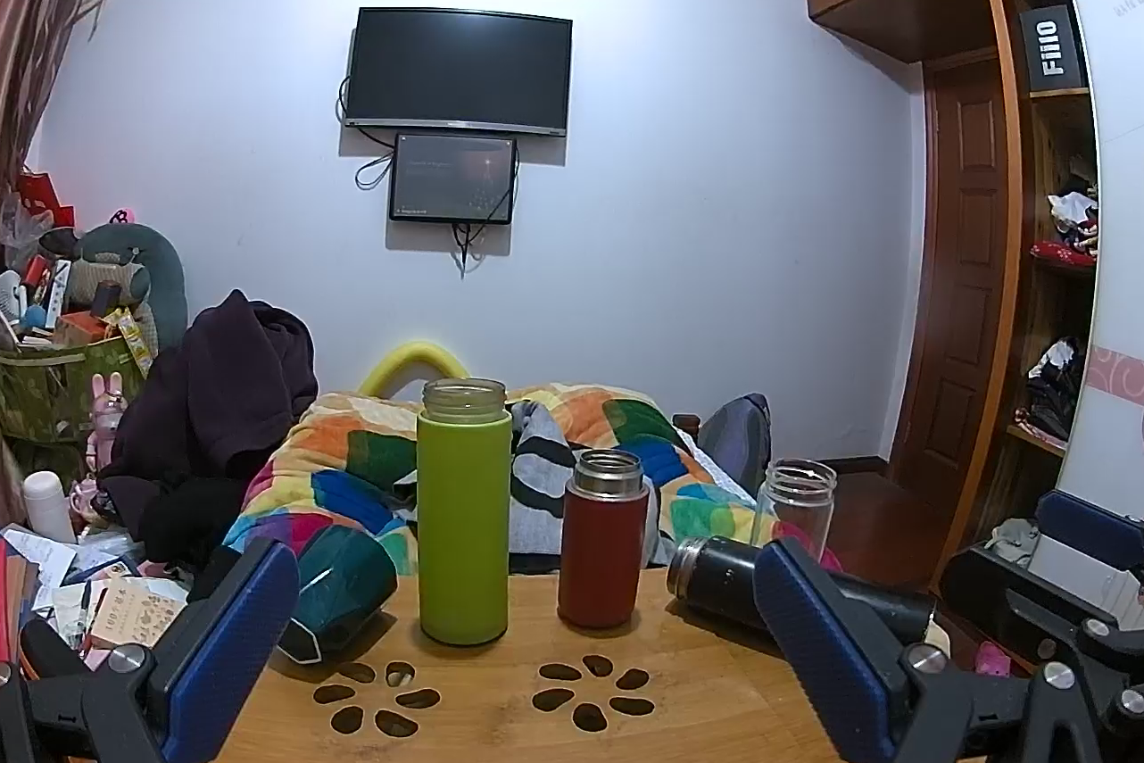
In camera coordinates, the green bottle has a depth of 32.6 cm.
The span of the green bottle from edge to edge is 5.8 cm.
